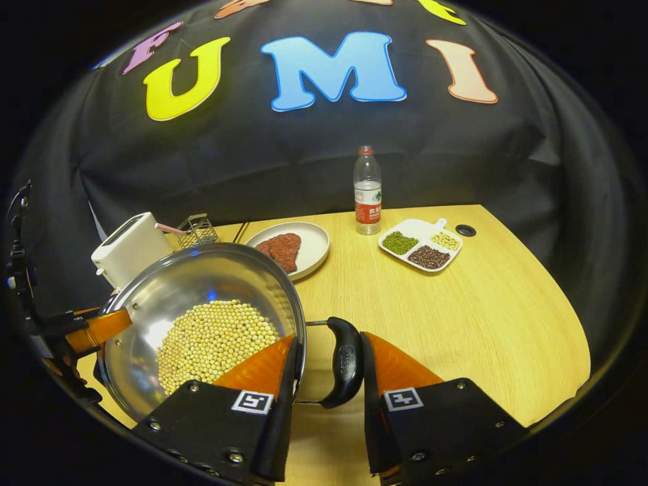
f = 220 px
farther from lens, the spot at pixel (375, 182) or the spot at pixel (450, 318)	spot at pixel (375, 182)
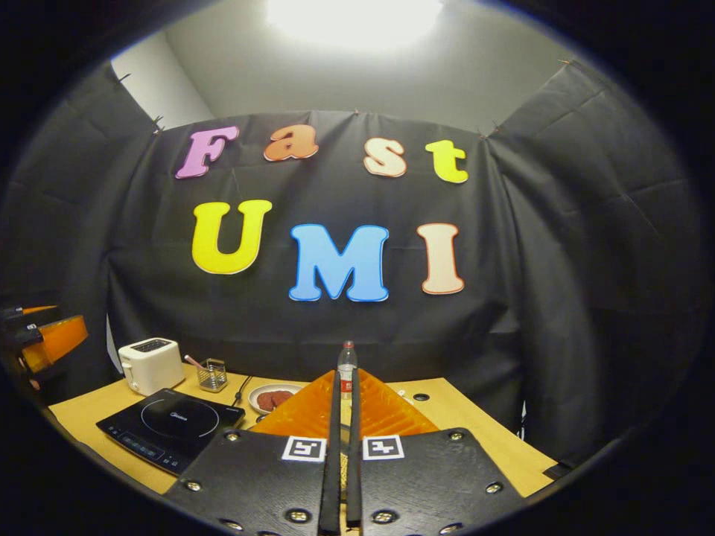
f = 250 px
farther from lens, the spot at pixel (294, 104) or the spot at pixel (164, 234)	spot at pixel (294, 104)
